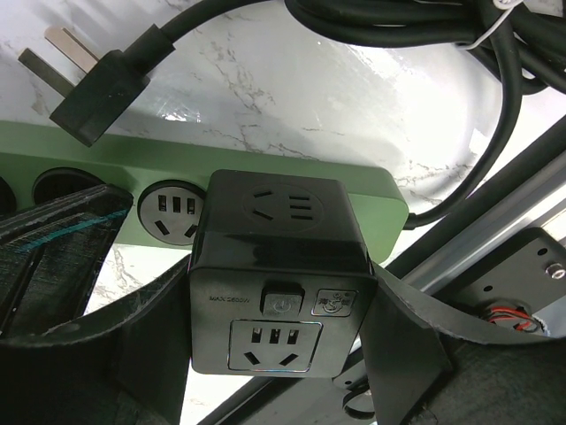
[INFO] the black cube adapter seen at (284, 283) breadth (metres): 0.057
[INFO] the green socket strip camera depth (metres): 0.148
[INFO] the black cube adapter seen at (284, 283) depth estimate (metres): 0.108
